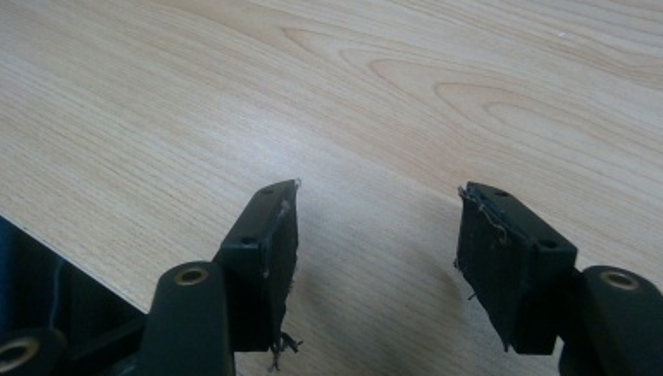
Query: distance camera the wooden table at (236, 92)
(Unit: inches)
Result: About 6.1 in
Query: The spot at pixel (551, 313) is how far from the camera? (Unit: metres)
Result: About 0.069 m
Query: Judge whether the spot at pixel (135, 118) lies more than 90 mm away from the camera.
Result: Yes
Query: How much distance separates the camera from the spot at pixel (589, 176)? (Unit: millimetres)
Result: About 130 mm
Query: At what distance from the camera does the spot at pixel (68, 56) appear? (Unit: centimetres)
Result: About 17.0 cm
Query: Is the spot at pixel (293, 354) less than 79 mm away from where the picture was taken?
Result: No
